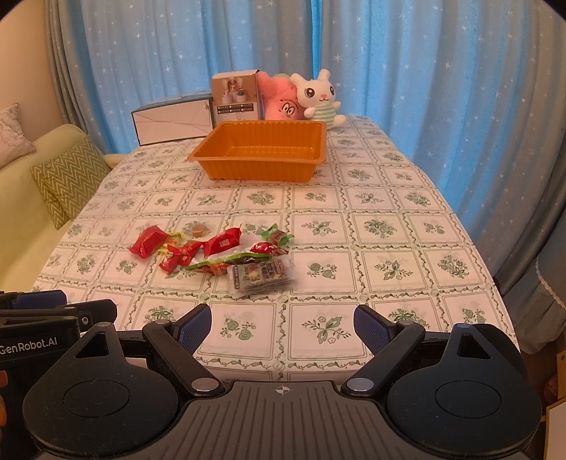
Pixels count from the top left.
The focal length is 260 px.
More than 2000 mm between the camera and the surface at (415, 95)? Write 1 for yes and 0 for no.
0
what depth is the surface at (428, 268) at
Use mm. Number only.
343
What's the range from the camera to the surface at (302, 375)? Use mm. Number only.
253
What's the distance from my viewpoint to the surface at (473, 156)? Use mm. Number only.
860
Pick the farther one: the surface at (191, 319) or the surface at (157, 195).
surface at (157, 195)
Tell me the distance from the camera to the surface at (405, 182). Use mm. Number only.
516
